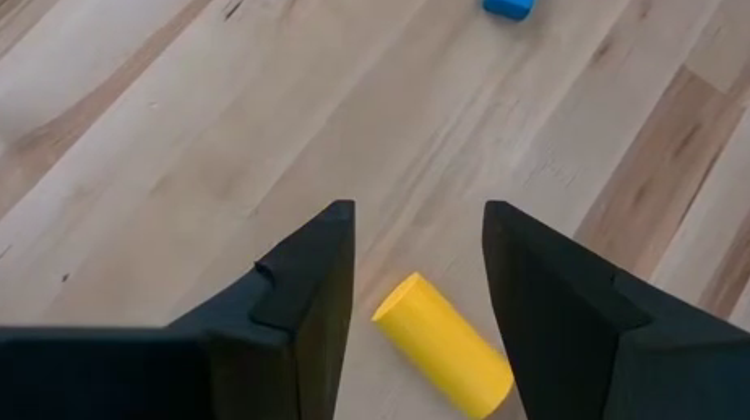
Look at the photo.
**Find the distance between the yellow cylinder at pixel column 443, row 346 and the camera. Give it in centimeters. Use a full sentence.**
The range from the camera to the yellow cylinder at pixel column 443, row 346 is 22.2 cm.

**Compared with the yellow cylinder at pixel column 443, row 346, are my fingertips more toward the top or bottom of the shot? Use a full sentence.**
The fingertips are nearer the top of the shot than the yellow cylinder at pixel column 443, row 346.

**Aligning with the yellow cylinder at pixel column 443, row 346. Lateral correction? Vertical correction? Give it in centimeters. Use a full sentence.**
Centering the claw on the yellow cylinder at pixel column 443, row 346 means moving it 1.7 cm to the right and 10.4 cm down.

